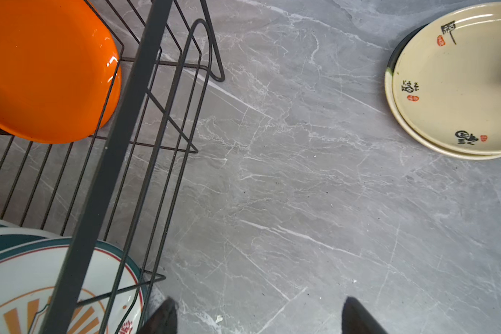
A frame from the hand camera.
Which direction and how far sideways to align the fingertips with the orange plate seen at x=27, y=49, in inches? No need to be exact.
8 in left
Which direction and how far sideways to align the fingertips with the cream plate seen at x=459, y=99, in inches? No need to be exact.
8 in right
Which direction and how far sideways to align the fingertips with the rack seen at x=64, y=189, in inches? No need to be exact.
9 in left
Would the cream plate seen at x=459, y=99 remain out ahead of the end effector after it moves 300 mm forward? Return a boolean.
False
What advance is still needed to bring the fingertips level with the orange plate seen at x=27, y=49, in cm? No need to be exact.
~19 cm
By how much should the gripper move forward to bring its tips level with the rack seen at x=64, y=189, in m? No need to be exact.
~0.20 m
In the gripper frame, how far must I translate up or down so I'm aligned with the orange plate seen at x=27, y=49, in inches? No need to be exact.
3 in up
